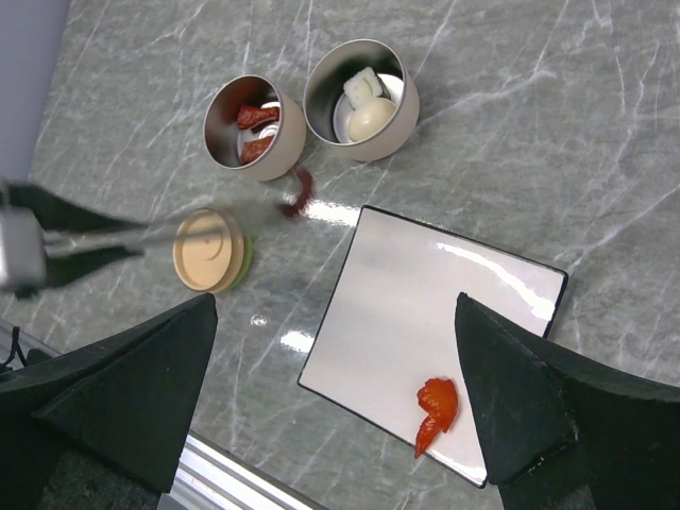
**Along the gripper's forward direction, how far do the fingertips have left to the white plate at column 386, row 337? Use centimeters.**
13.3

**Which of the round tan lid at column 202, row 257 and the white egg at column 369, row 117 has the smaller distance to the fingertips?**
white egg

